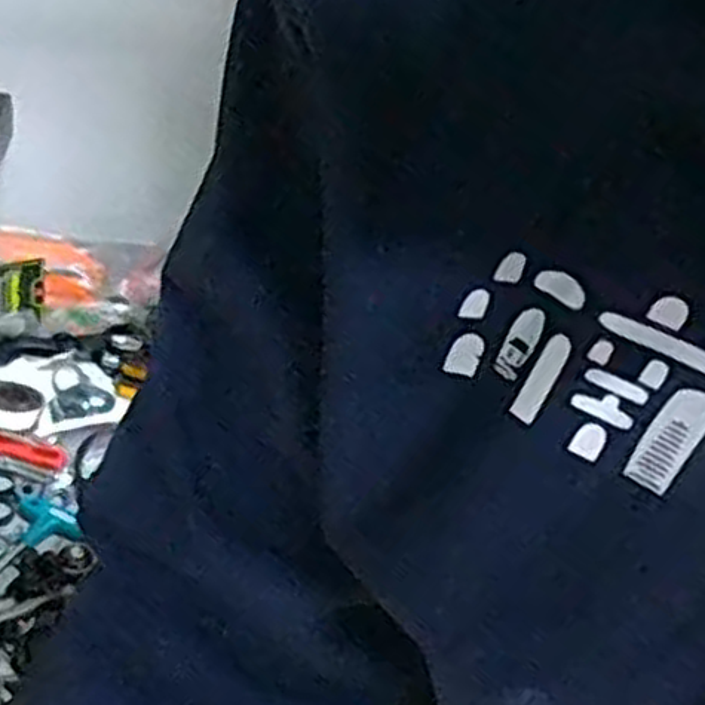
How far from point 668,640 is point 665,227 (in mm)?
88

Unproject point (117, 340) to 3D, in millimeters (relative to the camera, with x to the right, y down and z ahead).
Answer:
(-232, -12, 964)

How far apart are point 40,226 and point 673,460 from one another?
34.67 inches

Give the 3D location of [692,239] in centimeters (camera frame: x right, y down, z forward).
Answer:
(7.0, -2.3, 23.6)

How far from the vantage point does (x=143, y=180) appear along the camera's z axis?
106.1cm

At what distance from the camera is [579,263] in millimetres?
245

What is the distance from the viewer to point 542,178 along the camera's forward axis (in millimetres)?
248

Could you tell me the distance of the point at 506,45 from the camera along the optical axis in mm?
244

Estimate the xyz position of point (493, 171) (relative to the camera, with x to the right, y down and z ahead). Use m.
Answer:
(0.031, -0.042, 0.251)

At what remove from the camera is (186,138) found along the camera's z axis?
107.4 centimetres

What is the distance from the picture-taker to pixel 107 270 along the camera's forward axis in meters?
1.046

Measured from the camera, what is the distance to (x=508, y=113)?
0.248 metres

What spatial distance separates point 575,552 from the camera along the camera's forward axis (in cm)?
23.8

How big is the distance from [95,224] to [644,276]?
2.864 feet

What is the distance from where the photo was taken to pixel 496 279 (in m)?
0.259

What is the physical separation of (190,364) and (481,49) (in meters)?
0.147
